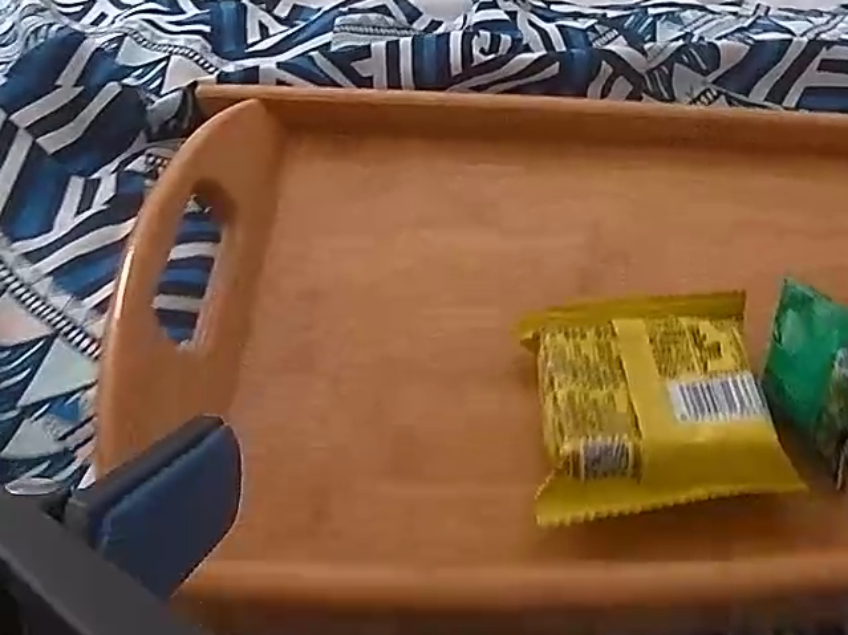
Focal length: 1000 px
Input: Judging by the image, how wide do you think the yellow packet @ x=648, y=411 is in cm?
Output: Side to side, the width of the yellow packet @ x=648, y=411 is about 6.5 cm.
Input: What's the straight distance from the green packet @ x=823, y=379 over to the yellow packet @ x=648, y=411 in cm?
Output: From the green packet @ x=823, y=379 to the yellow packet @ x=648, y=411 it is 5.3 cm.
